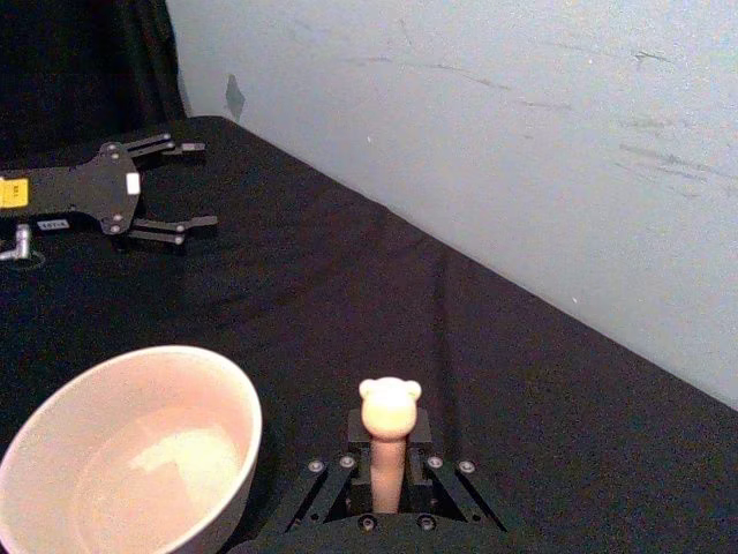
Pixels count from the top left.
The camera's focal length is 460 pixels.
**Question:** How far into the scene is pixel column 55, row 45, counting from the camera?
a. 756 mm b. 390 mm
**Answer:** a

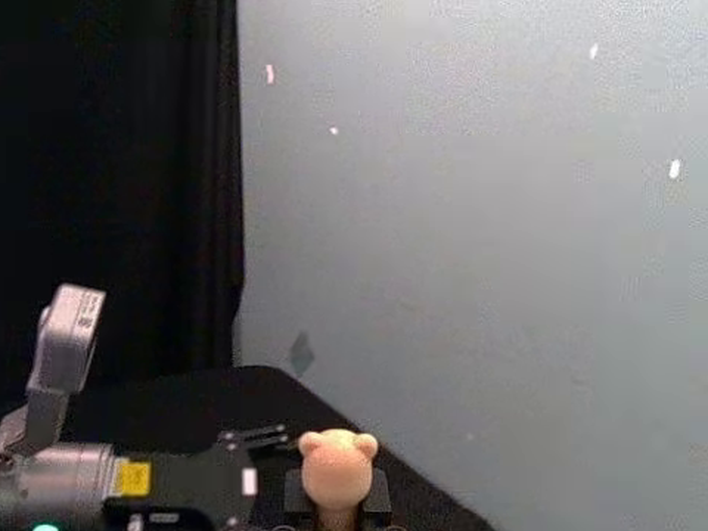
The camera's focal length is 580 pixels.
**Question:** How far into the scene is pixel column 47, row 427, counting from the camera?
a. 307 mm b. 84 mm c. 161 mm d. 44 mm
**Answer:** a

